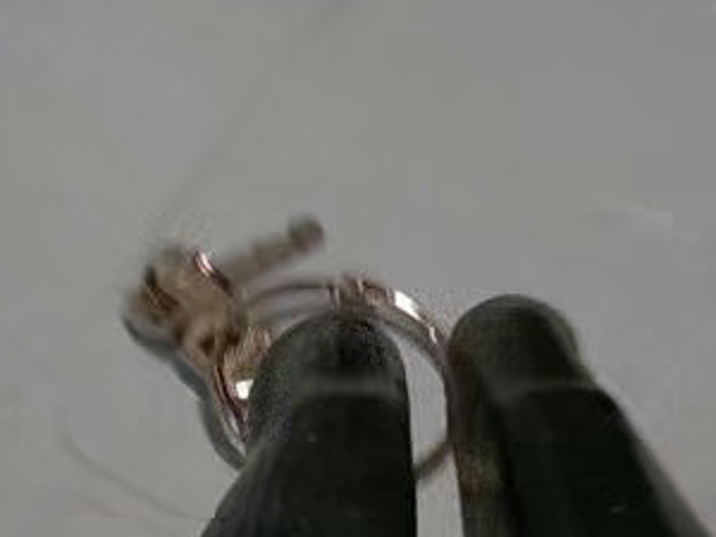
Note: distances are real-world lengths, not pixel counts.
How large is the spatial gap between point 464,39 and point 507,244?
0.076m

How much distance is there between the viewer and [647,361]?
0.162 meters

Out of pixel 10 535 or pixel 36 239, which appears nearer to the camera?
pixel 10 535

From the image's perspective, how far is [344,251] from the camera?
17.3cm

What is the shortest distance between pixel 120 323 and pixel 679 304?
3.86 inches

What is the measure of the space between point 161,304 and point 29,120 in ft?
0.196

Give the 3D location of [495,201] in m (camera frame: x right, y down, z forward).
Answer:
(0.027, -0.013, 0.189)

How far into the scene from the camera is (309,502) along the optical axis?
65 millimetres

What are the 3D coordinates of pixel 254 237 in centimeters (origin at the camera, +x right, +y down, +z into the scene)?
(-1.8, -0.6, 17.3)

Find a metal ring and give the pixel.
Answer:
[418, 321]

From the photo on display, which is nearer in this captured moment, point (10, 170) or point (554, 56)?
point (10, 170)

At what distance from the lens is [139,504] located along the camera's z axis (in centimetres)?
13.2

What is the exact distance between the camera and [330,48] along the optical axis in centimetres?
22.5

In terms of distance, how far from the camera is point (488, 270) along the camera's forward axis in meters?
0.174

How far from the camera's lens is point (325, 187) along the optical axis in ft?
0.613

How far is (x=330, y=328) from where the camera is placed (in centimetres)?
10.5

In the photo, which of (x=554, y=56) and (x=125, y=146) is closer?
(x=125, y=146)

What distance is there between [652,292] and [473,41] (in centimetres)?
8.9
